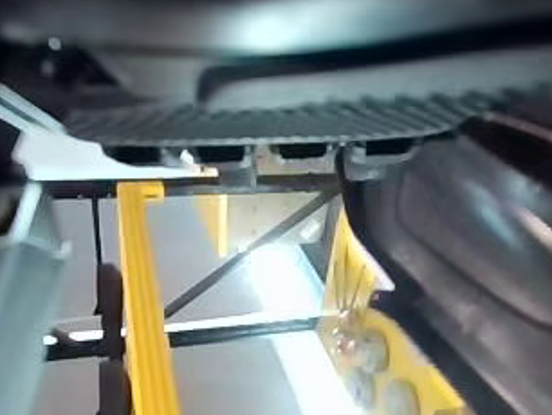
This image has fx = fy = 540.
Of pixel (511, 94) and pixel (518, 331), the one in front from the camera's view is pixel (511, 94).
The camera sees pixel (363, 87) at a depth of 66 mm.
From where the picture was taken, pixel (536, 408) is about 280 mm away.
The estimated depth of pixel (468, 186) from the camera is 315 mm.
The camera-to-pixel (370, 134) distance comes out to 81 mm.
